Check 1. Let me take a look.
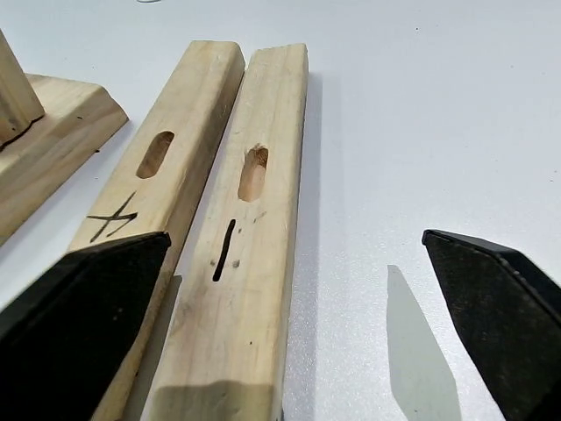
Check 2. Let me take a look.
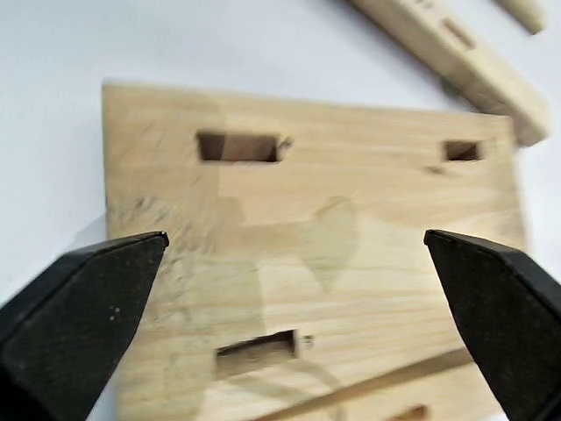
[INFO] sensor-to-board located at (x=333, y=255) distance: 13.0 centimeters.
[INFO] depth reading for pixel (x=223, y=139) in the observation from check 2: 12.2 centimeters.
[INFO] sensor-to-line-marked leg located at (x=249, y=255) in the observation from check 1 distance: 9.9 centimeters.
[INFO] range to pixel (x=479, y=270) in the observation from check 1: 6.9 centimeters.
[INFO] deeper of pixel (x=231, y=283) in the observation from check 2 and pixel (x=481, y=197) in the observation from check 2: Pixel (x=481, y=197) in the observation from check 2.
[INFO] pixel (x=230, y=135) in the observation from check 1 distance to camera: 13.7 centimeters.
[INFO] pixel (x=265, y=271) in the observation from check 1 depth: 9.5 centimeters.
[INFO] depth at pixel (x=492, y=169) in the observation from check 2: 17.4 centimeters.
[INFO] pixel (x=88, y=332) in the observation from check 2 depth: 6.3 centimeters.
